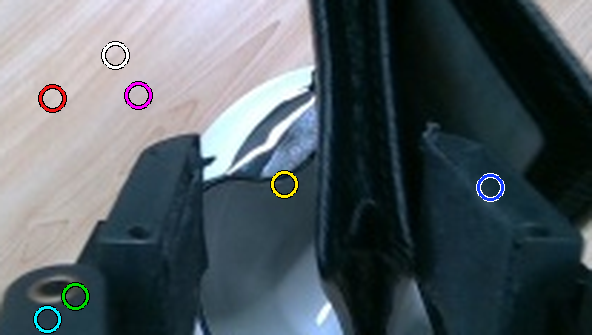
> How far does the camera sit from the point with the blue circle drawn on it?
Depth: 8.6 cm.
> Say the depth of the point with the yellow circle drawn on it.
About 21.1 cm.
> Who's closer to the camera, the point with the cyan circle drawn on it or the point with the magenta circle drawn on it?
The point with the cyan circle drawn on it, by the look of it.
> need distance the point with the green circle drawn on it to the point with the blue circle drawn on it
5.5 cm or so.
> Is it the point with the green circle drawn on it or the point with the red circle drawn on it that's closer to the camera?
Closer: the point with the green circle drawn on it
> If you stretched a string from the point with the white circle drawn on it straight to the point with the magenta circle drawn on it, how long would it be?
3.6 cm or so.
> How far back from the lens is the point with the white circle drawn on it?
37.7 cm or so.
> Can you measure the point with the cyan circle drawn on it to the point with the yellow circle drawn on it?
It comes to 14.8 cm.
